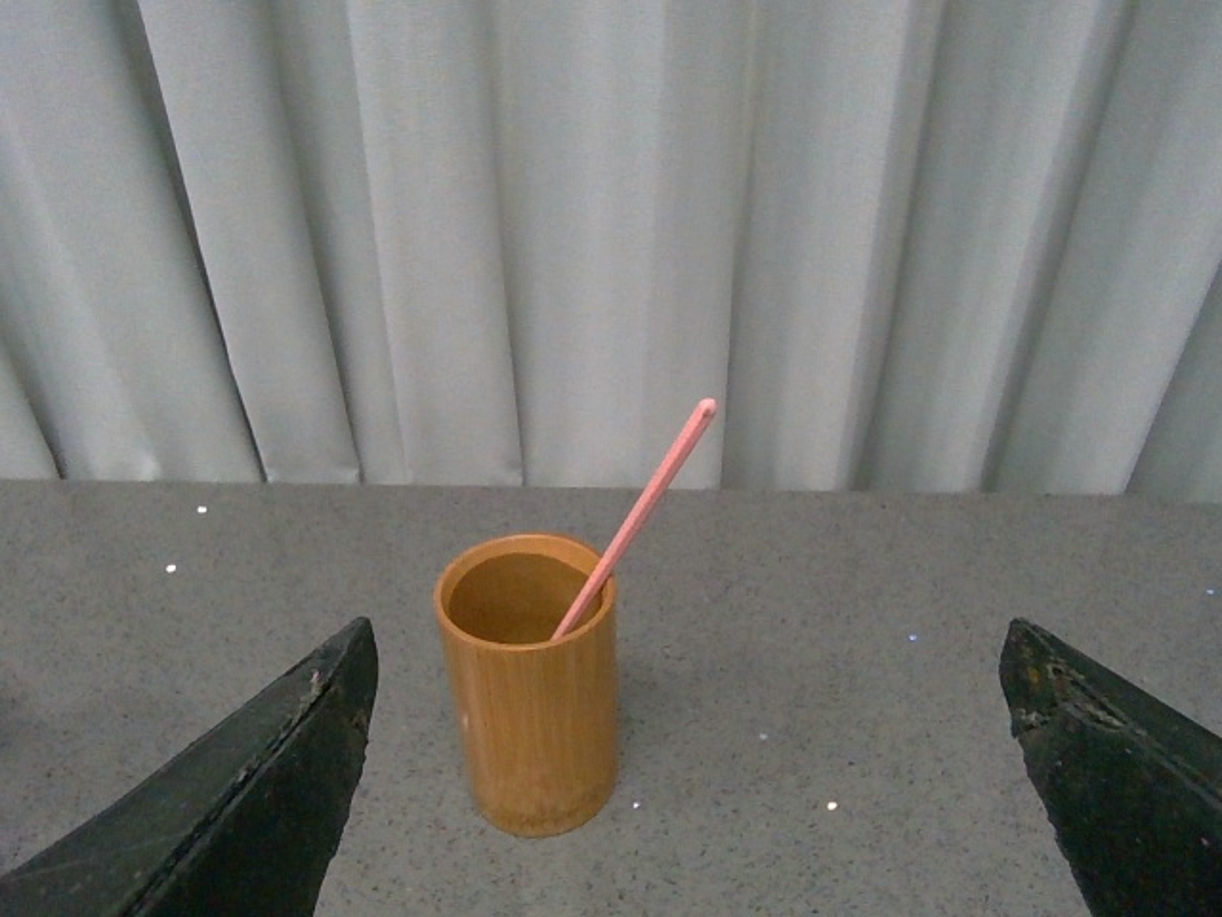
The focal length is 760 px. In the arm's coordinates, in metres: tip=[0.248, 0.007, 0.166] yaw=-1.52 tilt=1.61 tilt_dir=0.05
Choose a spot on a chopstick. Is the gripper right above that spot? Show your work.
Chopstick: pixel (640, 512)
Going straight down, the gripper lands: below the image
Error right in the image ≈ 0.001 m
Error up in the image ≈ 0.181 m
Image right, in the arm's axes = (cos(yaw), sin(yaw)) = (cos(-1.52), sin(-1.52)) = (0.051, -0.999)
Image up, in the arm's axes = (-sin(yaw), cos(yaw)) = (0.999, 0.051)
Move = error right * image right + error up * image up = 0.001 * (0.051, -0.999) + 0.181 * (0.999, 0.051) = (0.181, 0.008) m
Target = tip + move = (0.248, 0.007) + (0.181, 0.008) = (0.429, 0.015) m
Distance to move = sqrt(0.181^2 + 0.008^2) = 0.181 m
Lined up (within 0.02 m)? 0.181 >= 0.02, so no
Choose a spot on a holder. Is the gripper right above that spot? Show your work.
Holder: pixel (529, 684)
Going straight down, the gripper lands: below the image
Error right in the image ≈ -0.047 m
Error up in the image ≈ 0.162 m
Image right, in the arm's axes = (cos(yaw), sin(yaw)) = (cos(-1.52), sin(-1.52)) = (0.051, -0.999)
Image up, in the arm's axes = (-sin(yaw), cos(yaw)) = (0.999, 0.051)
Move = error right * image right + error up * image up = -0.047 * (0.051, -0.999) + 0.162 * (0.999, 0.051) = (0.159, 0.055) m
Target = tip + move = (0.248, 0.007) + (0.159, 0.055) = (0.407, 0.062) m
Distance to move = sqrt(0.159^2 + 0.055^2) = 0.168 m
Lined up (within 0.02 m)? 0.168 >= 0.02, so no
